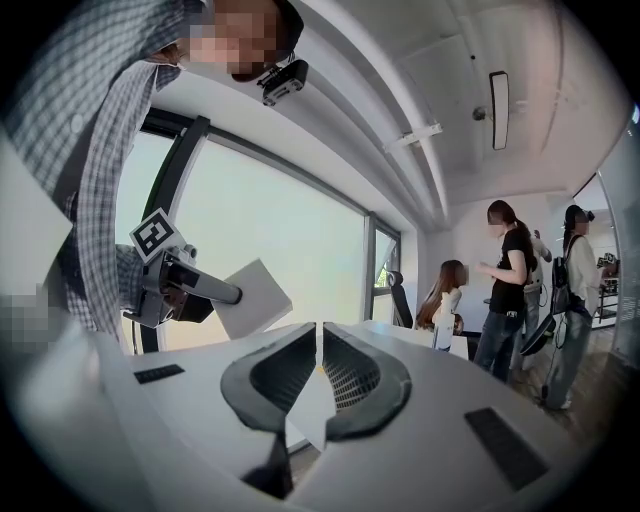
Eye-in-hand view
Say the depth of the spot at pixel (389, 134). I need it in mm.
828 mm
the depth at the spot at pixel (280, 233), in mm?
993 mm
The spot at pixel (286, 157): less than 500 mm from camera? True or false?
false
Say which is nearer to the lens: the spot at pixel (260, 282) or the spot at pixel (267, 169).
the spot at pixel (260, 282)
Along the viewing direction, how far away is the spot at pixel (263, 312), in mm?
193 mm
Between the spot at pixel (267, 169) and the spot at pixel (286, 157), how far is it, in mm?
154 mm
